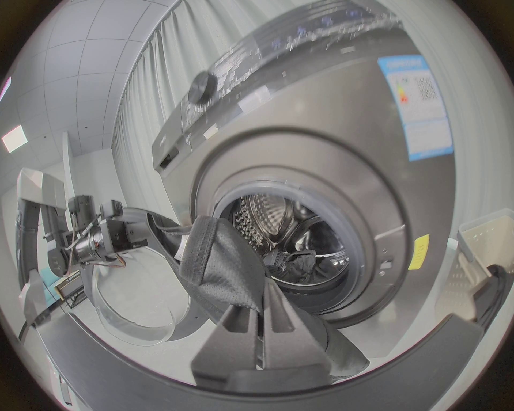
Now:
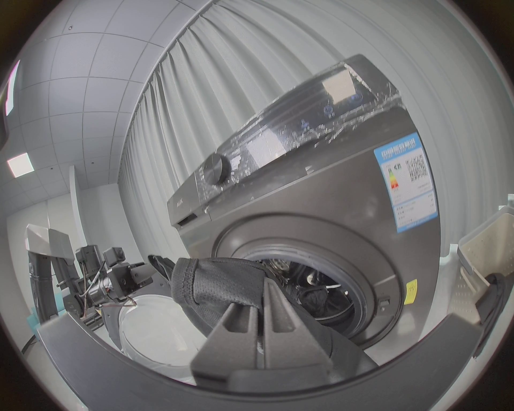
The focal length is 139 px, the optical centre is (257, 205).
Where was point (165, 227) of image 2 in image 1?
[157, 189]
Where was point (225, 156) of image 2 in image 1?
[213, 74]
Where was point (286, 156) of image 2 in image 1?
[278, 59]
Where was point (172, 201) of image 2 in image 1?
[156, 141]
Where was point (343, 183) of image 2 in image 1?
[344, 89]
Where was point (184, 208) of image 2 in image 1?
[167, 144]
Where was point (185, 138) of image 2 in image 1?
[181, 94]
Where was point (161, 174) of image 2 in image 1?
[154, 133]
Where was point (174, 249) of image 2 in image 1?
[165, 212]
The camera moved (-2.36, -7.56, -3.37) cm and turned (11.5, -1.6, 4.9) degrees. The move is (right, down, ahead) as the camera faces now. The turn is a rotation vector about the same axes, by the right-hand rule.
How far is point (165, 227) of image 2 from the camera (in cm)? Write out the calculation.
In image 1: (157, 189)
Lens distortion: too large to triangulate
Depth by eye ≈ 155.5 cm
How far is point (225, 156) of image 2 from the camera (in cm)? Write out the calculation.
In image 1: (213, 74)
Lens distortion: too large to triangulate
Depth by eye ≈ 23.4 cm
